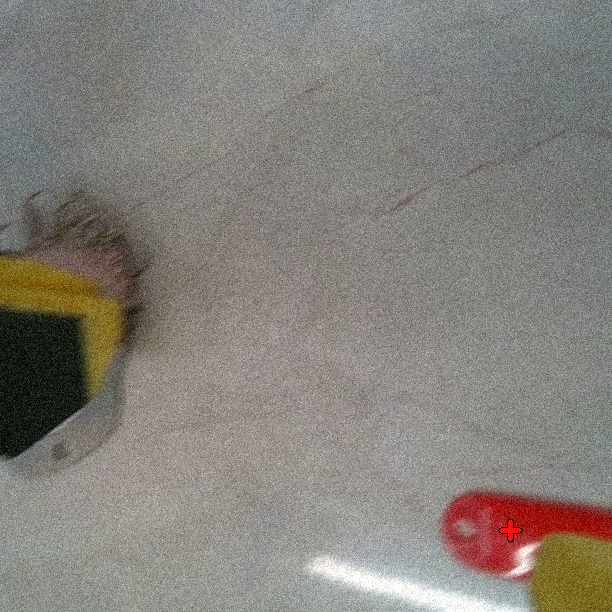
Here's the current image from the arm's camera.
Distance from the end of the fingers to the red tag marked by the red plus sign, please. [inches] 3.8
